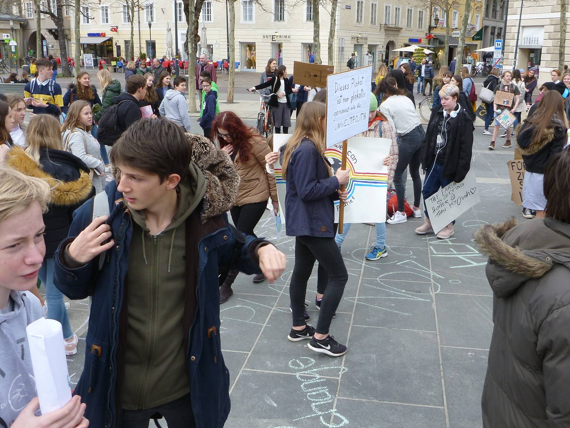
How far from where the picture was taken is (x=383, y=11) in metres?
48.1

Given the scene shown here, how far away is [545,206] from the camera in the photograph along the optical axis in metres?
1.81

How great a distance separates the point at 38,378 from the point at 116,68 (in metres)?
46.7

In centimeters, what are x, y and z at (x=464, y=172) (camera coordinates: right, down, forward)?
(206, -48, 615)

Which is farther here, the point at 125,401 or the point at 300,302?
the point at 300,302

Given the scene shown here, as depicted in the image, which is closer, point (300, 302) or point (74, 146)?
point (300, 302)

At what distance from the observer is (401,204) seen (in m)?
7.29

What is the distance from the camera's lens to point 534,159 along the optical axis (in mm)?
5869

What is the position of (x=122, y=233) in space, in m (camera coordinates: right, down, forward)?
(-0.58, 0.07, 1.97)

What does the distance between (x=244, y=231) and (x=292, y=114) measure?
1385 cm

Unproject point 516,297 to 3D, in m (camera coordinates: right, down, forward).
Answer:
(0.77, 0.28, 1.79)

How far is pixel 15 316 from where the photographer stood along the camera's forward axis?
59.3 inches

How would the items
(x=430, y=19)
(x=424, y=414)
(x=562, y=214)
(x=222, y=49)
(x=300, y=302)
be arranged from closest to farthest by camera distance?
(x=562, y=214) < (x=424, y=414) < (x=300, y=302) < (x=430, y=19) < (x=222, y=49)

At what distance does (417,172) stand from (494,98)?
6999 mm

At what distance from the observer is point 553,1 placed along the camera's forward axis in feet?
101

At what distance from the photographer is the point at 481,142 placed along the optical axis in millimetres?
13456

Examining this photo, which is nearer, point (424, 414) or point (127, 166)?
point (127, 166)

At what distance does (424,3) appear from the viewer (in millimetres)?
31535

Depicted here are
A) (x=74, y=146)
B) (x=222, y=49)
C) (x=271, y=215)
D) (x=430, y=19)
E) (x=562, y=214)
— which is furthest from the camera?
(x=222, y=49)

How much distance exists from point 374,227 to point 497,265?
5244mm

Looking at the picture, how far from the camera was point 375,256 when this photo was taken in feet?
19.4

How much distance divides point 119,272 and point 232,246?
0.45 meters

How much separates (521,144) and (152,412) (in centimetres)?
506
